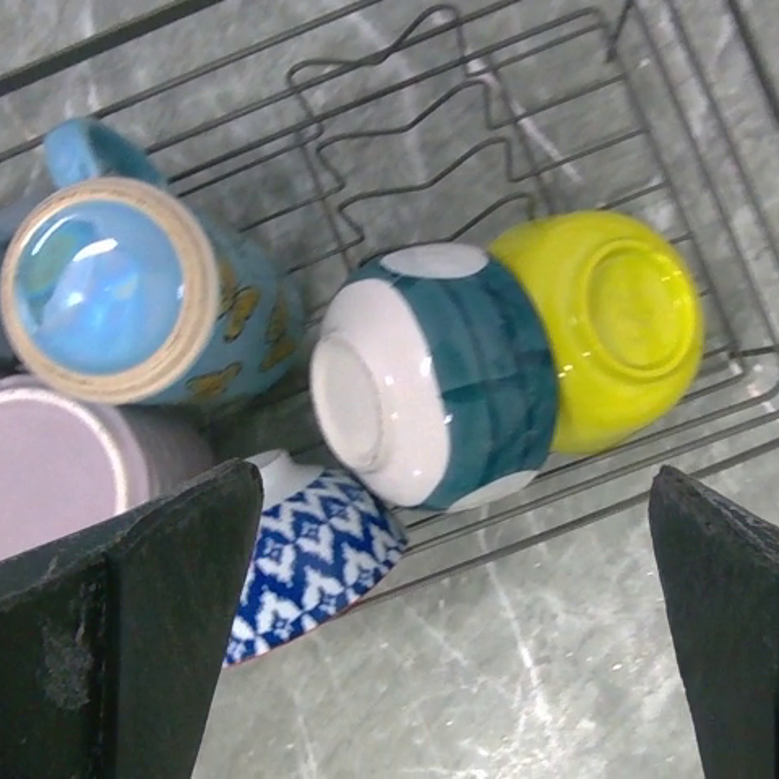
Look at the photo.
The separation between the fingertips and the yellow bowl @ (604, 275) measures 0.160 metres.
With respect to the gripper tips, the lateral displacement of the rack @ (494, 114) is 0.011 metres to the right.
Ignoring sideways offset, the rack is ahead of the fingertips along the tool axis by 0.283 metres.
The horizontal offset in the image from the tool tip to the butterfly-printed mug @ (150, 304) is 0.115 metres to the left.
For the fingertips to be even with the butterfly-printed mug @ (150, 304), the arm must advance 0.104 metres.
